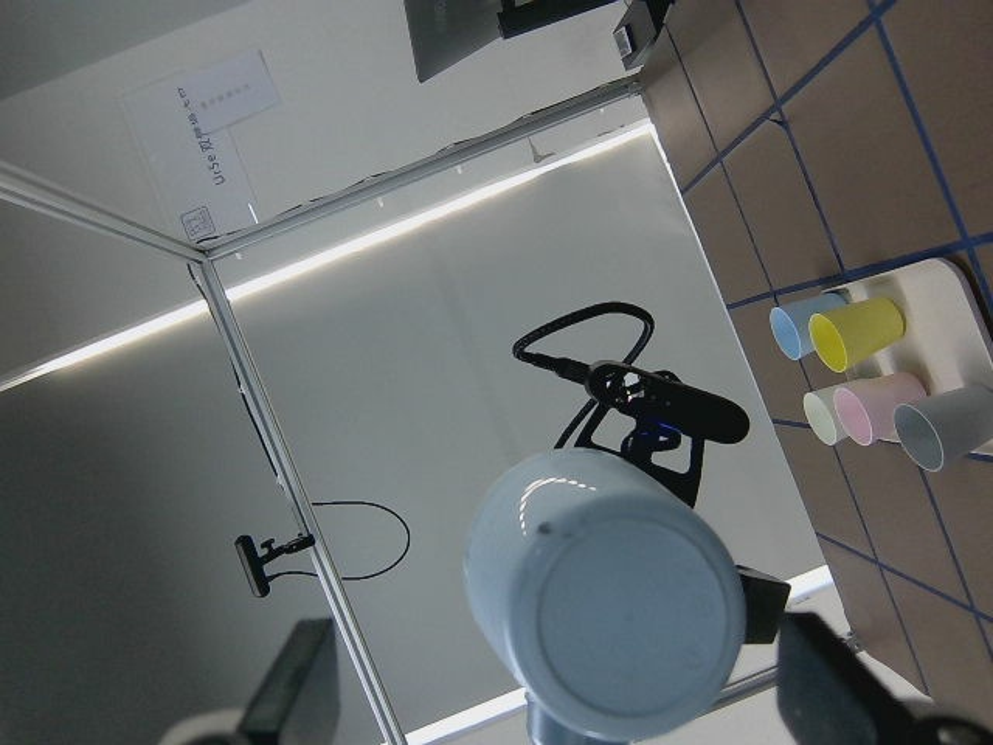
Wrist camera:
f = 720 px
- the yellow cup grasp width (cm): 6
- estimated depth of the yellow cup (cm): 84
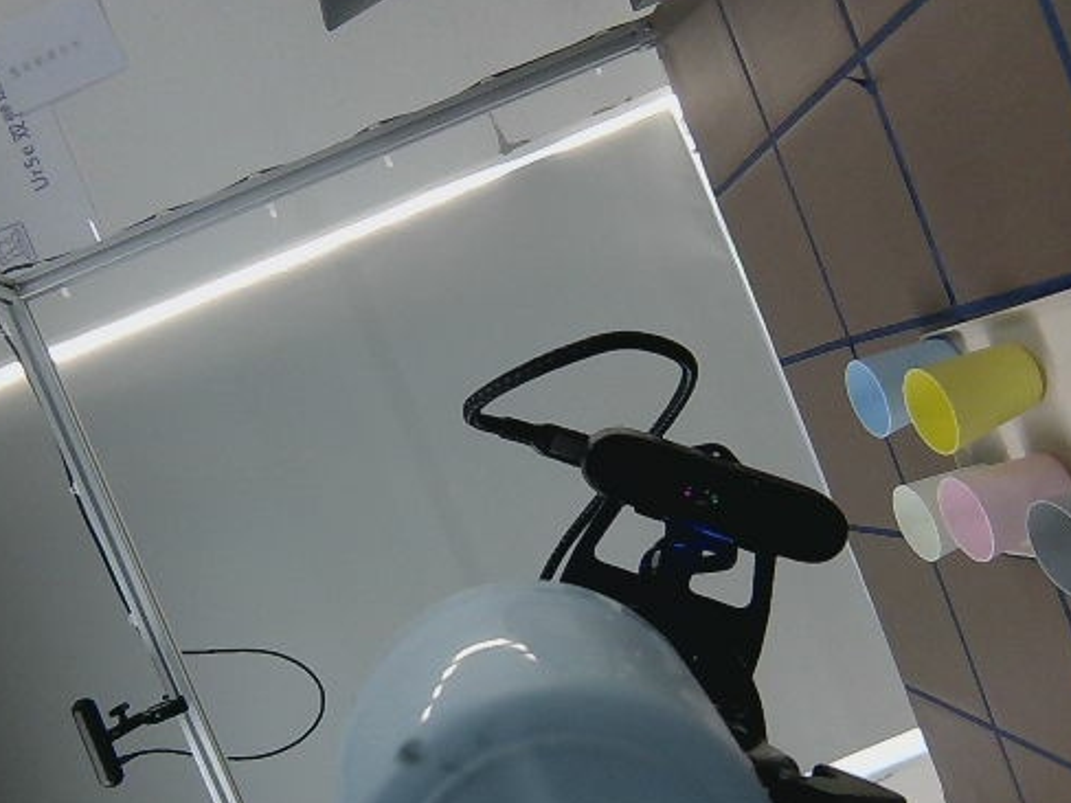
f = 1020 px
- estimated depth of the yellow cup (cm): 81
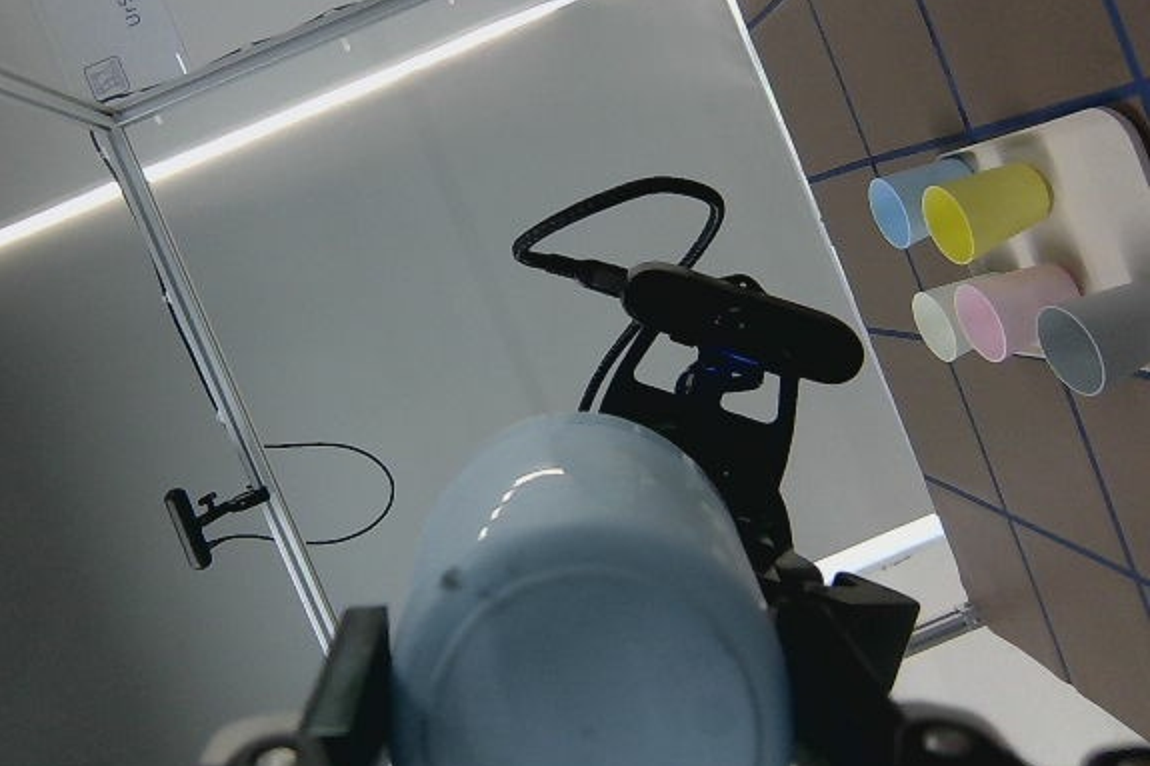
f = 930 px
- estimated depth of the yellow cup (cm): 81
